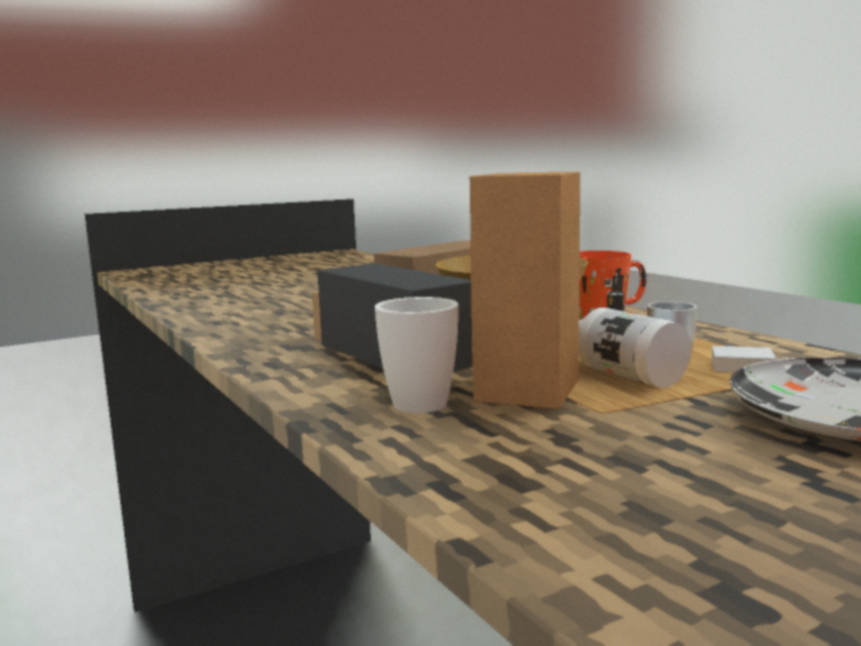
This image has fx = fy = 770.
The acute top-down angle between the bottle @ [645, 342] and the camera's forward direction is 33°.
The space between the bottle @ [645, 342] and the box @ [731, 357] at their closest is 5.0 centimetres.
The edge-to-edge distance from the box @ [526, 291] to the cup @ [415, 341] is 1.3 centimetres.
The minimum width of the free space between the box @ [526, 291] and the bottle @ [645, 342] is 2.0 centimetres.
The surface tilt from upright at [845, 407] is 90°.
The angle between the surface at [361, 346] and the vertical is 0°.
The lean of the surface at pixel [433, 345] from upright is 6°.
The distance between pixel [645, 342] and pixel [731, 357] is 12.6 centimetres.
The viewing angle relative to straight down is 78°.
